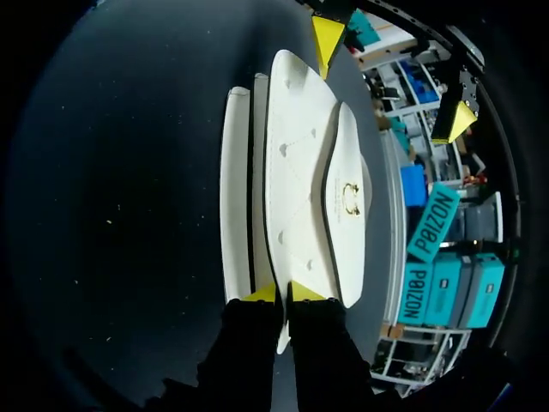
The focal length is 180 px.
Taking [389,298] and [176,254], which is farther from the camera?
[389,298]

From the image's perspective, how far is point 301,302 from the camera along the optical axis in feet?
0.251

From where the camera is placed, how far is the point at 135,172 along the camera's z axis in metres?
0.077

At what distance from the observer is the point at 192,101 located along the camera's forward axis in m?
0.101

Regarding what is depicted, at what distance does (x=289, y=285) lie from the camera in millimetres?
101

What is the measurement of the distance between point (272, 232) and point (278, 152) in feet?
0.149

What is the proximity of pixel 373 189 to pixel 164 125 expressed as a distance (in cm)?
36.3

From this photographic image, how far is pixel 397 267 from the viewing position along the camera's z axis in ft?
2.363

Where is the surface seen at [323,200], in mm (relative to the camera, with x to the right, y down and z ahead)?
(29, -9, 132)

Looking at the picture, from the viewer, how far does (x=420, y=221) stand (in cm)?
64.7

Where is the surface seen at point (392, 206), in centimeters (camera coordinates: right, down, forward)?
(50.7, -3.1, 74.2)

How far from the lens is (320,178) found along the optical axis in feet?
0.446

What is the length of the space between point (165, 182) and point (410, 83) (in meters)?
3.425

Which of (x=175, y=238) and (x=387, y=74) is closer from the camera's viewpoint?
(x=175, y=238)

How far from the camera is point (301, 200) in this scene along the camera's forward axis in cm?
11.9

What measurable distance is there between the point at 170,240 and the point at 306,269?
0.091 meters

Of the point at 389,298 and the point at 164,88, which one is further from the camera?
the point at 389,298

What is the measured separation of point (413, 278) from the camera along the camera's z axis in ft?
2.254

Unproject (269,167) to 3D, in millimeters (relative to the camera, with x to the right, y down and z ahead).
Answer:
(-8, -24, 95)

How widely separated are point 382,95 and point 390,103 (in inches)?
40.22

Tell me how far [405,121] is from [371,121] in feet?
8.146

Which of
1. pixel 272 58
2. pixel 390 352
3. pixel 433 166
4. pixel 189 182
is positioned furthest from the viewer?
pixel 390 352

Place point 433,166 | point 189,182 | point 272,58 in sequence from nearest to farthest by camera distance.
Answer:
point 189,182 → point 272,58 → point 433,166
